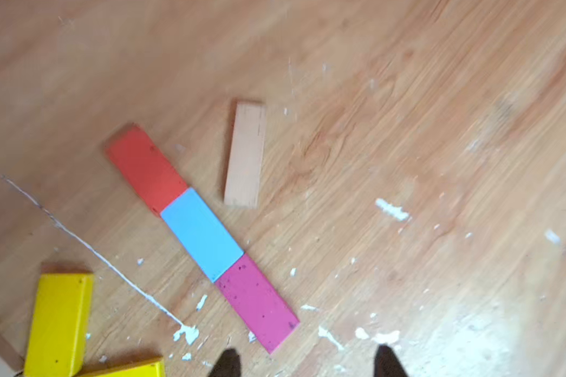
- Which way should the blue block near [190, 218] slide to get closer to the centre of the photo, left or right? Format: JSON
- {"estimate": "right"}
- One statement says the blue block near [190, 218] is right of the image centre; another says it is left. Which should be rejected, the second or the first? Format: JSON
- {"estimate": "the first"}
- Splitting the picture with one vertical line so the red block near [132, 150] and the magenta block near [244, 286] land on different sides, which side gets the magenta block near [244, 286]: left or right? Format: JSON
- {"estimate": "right"}
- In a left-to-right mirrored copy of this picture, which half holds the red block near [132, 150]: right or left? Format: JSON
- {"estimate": "right"}
